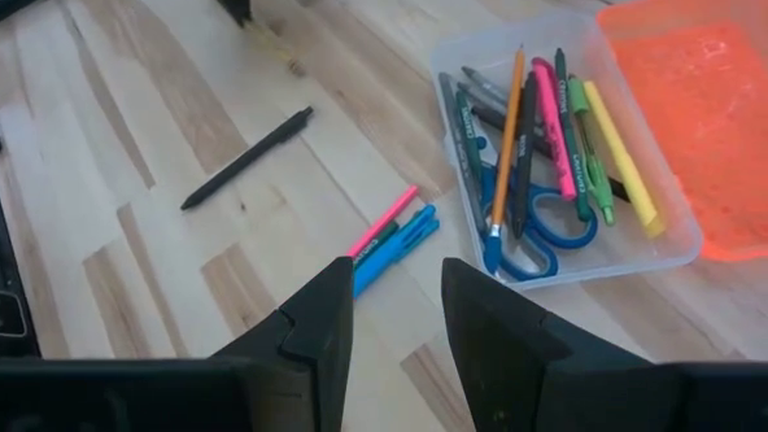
Question: If the blue pen at (422,225) stays put and the pink pen at (542,73) is nudged so they separate, which way is the pink pen at (542,73) nudged, left or right, as the camera sees it?
Answer: Right.

Question: Were this image turned on its side clockwise, would the blue pen at (422,225) be shown above or below the scissors?
Answer: Above.

Question: If objects in the photo were listed from top to bottom, which of the scissors or the pink pen at (542,73) would come earlier?
Answer: The pink pen.

Question: To close the horizontal gap between the scissors and the gripper by moving only the gripper, should it be shifted right or left?
Answer: Right.

Question: To centre the pink pen at (542,73) in view, should the wrist camera pan left or right?
Answer: Right.

